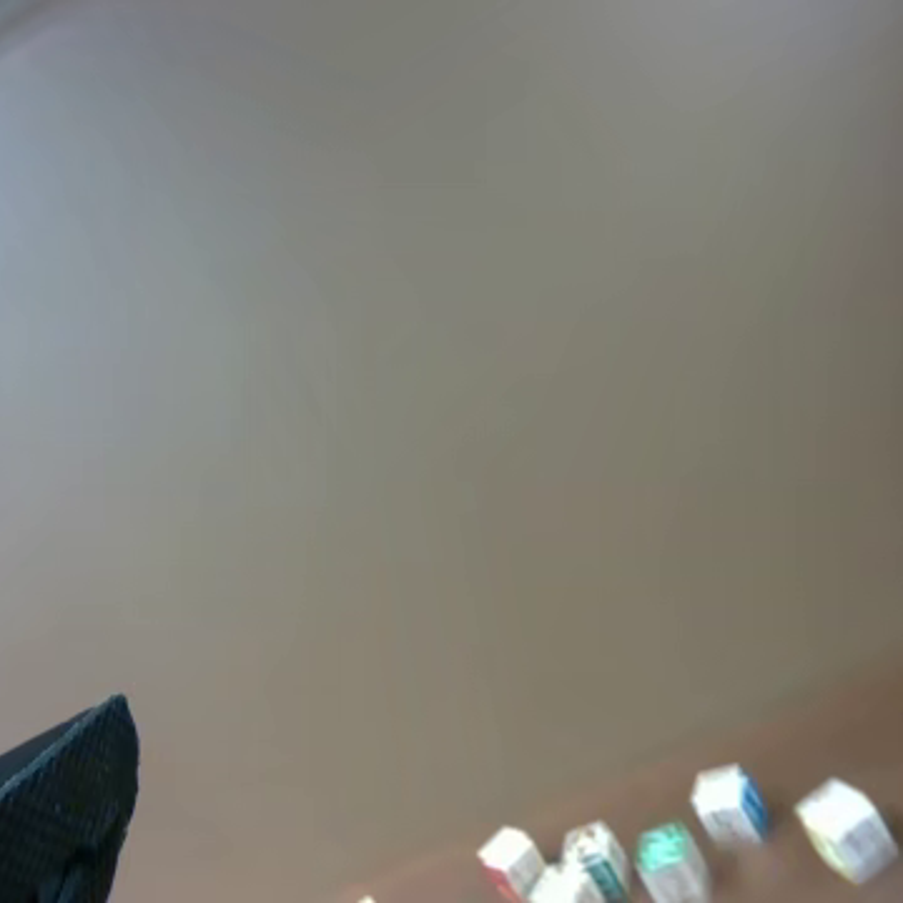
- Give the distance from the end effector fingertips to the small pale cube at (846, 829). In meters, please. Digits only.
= 0.402
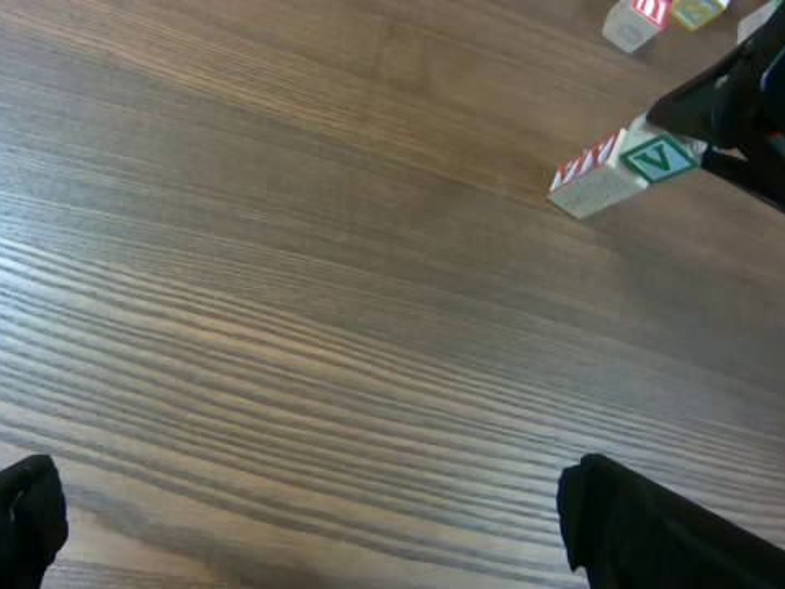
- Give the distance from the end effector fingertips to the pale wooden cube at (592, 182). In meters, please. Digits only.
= 0.317
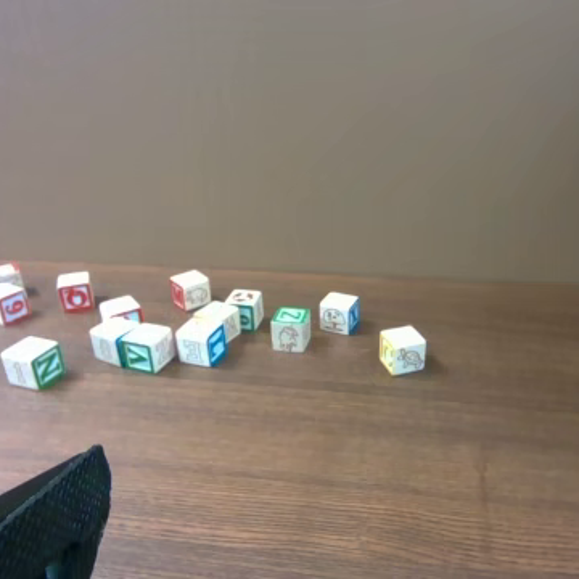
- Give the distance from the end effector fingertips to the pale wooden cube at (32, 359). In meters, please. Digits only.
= 0.407
